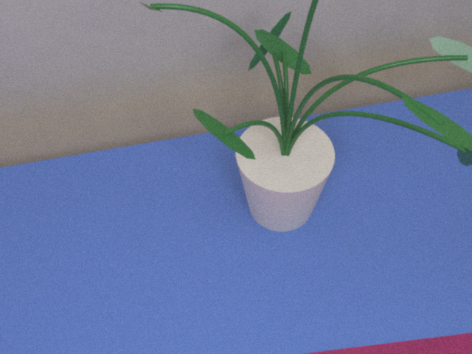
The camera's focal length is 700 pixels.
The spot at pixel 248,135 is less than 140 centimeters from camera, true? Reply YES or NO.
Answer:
YES.
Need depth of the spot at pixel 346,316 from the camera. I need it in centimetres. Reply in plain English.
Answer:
It's about 58.9 centimeters away.
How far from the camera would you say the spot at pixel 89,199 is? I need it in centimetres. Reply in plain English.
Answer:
Depth: 66.4 centimeters.
